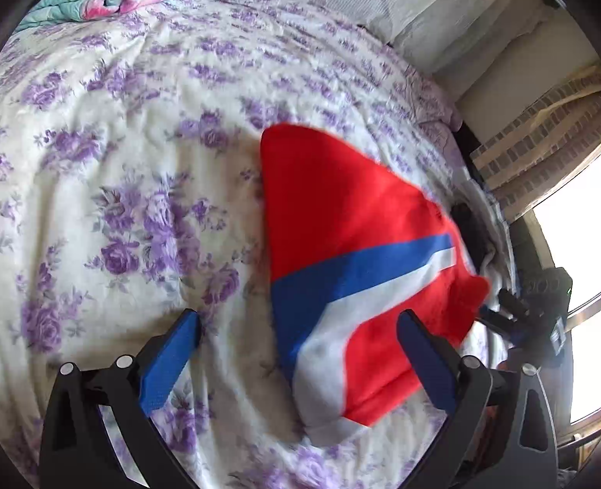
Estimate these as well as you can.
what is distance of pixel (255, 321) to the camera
11.2 centimetres

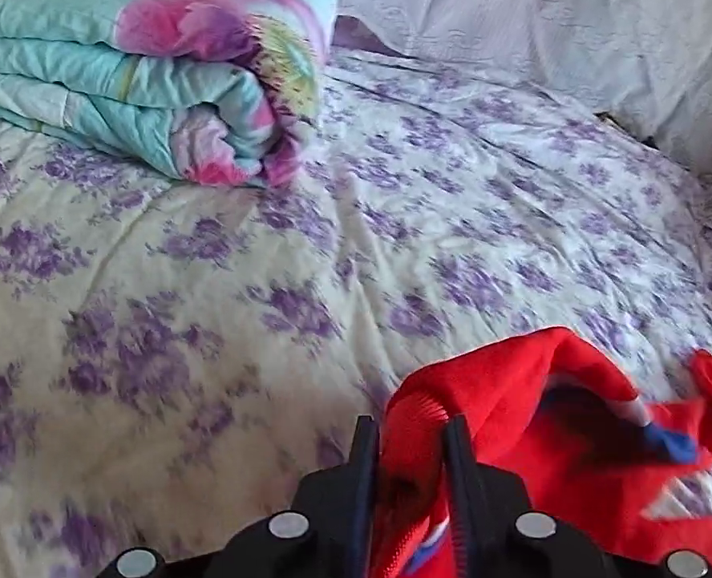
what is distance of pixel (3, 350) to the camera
17.8 centimetres

